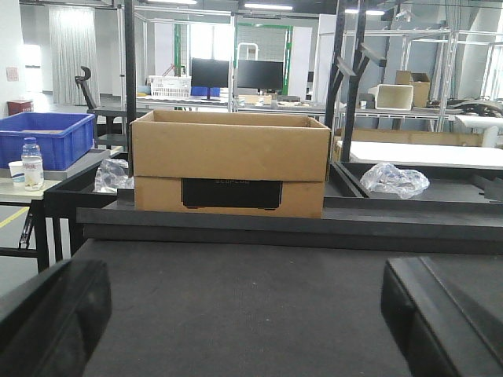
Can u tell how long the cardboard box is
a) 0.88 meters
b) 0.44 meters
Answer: b
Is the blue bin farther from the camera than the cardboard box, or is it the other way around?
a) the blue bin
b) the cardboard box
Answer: a
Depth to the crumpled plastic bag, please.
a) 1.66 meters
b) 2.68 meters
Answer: a
